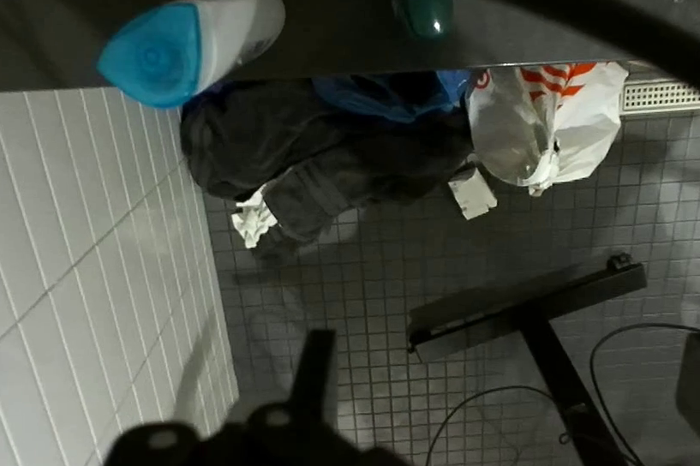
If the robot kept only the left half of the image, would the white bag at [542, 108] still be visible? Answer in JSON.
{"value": "no"}
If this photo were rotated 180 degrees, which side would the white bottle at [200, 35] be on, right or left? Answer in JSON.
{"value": "right"}
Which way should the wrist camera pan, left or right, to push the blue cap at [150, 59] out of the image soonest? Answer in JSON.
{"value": "right"}
